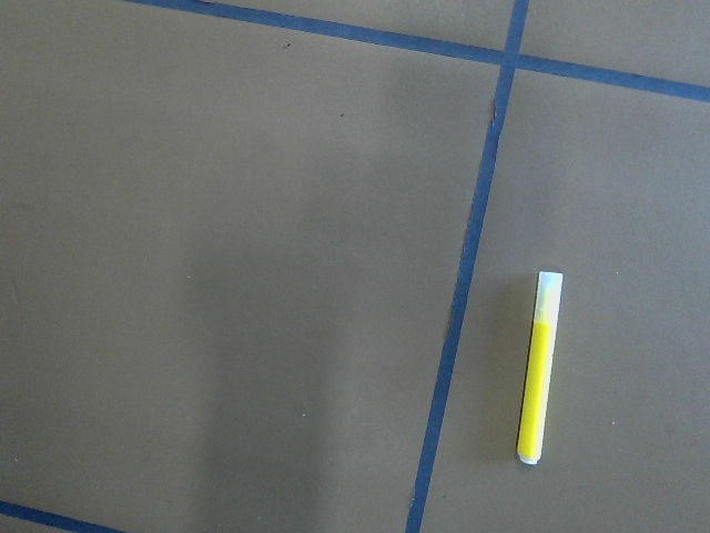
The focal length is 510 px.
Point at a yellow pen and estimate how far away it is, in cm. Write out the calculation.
Location: (544, 335)
Endpoints: (527, 464), (551, 272)
Size in pixels = sqrt((551 - 527)**2 + (464 - 272)**2) = 193 px
True size ~ 13.3 cm
Depth = focal length * true size / size in pixels = 510 * 13.3 / 193 = 35.1 cm
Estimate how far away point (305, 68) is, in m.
0.373
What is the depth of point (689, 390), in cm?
35.4
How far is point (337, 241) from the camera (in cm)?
37.1
